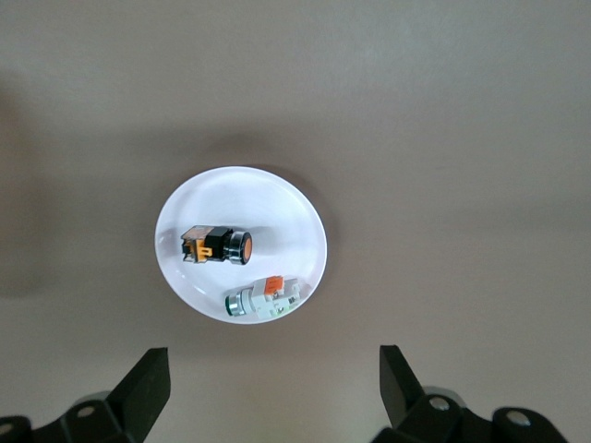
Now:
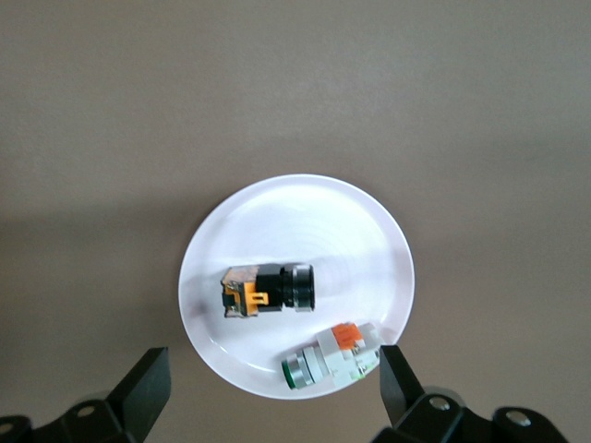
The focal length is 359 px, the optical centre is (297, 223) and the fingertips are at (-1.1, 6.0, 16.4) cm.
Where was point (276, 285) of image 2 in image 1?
[217, 244]
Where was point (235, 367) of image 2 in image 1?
[196, 295]
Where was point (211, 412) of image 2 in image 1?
[178, 322]
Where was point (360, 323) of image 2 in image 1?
[288, 278]
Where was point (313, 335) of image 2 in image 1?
[253, 281]
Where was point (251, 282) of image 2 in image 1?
[201, 240]
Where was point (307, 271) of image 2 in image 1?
[241, 237]
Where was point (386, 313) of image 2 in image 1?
[308, 273]
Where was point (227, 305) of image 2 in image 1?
[186, 253]
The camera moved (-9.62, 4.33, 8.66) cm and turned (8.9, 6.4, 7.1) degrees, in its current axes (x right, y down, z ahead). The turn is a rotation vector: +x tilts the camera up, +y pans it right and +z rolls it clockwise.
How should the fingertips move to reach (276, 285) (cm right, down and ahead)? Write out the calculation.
Match in image 1: (217, 244)
Lens distortion: small
With the camera's turn undone = (217, 244) rotated by (-8.9, -6.4, -7.1) degrees = (178, 315)
Disparity in x = 178 - 276 = -98 px
Pixels from centre = 178 - 297 = -119 px
Depth = (focal length · move right - pixels from centre · move ahead) / disparity = (359 · (-9.62) - (-119) · 8.66) / (-98) = (-3453.58 - (-1030.54)) / (-98) = -2423.04 / (-98) = 24.7 cm
Right of the camera = (x - centre x) · depth / focal length = (276 - 297) · 24.7 / 359 = -1.4 cm
Down from the camera = (y - centre y) · depth / focal length = (285 - 223) · 24.7 / 359 = 4.3 cm
From the fingertips = (right, down, depth) - fingertips = (-1.4, 4.3, 24.7) - (-1.1, 6.0, 16.4) = (-0.3, -1.7, 8.3) cm
Between the fingers? no
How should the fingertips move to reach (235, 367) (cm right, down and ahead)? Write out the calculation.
Match in image 1: (196, 295)
Lens distortion: small
With the camera's turn undone = (196, 295) rotated by (-8.9, -6.4, -7.1) degrees = (159, 375)
Disparity in x = 159 - 235 = -76 px
Pixels from centre = 159 - 297 = -138 px
Depth = (focal length · move right - pixels from centre · move ahead) / disparity = (359 · (-9.62) - (-138) · 8.66) / (-76) = (-3453.58 - (-1195.08)) / (-76) = -2258.5 / (-76) = 29.7 cm
Right of the camera = (x - centre x) · depth / focal length = (235 - 297) · 29.7 / 359 = -5.1 cm
Down from the camera = (y - centre y) · depth / focal length = (367 - 223) · 29.7 / 359 = 11.9 cm
From the fingertips = (right, down, depth) - fingertips = (-5.1, 11.9, 29.7) - (-1.1, 6.0, 16.4) = (-4.0, 5.9, 13.3) cm
Between the fingers? no
